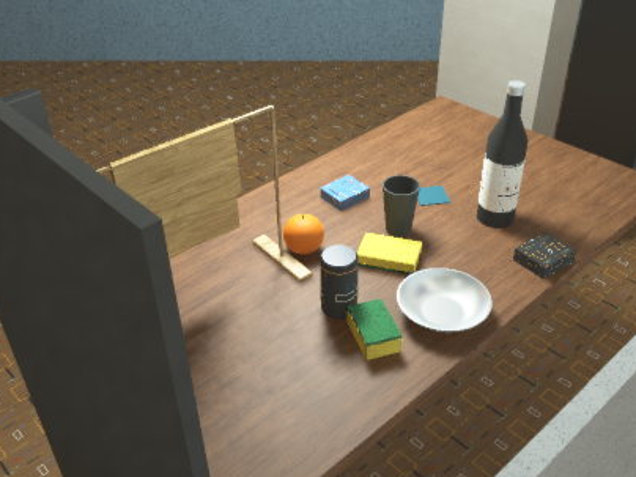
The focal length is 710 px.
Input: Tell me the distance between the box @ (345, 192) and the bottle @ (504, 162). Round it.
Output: Around 1 foot
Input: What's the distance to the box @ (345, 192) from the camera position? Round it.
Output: Around 5 feet
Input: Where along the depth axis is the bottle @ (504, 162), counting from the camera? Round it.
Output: Around 4 feet
